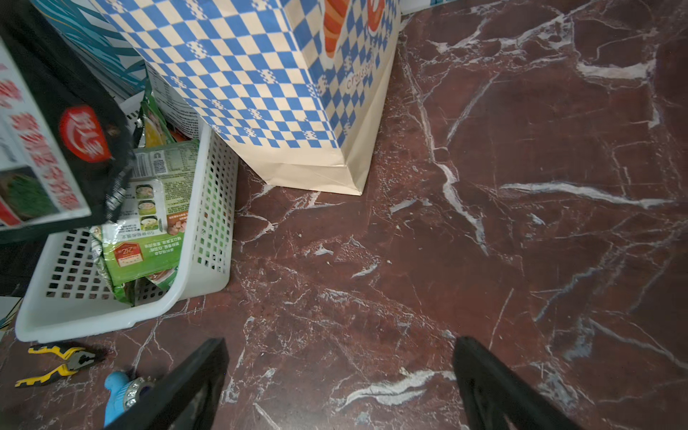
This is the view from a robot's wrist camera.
If you want to line up with the white basket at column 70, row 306, is it a left or a right move?

The answer is left.

If you want to line up with the blue-checkered paper bag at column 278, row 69, is it a left or a right move?

The answer is left.

Tell me the up/down offset of the blue-checkered paper bag relative to the end effector's line of sight in the wrist image. I need it in inches.

About 3.8 inches up.

Depth to the blue-checkered paper bag, please. I need it in inches.

6.7 inches.

Looking down the gripper's axis, how far ahead of the tips is the white basket (inches)?

About 6.9 inches, forward only.

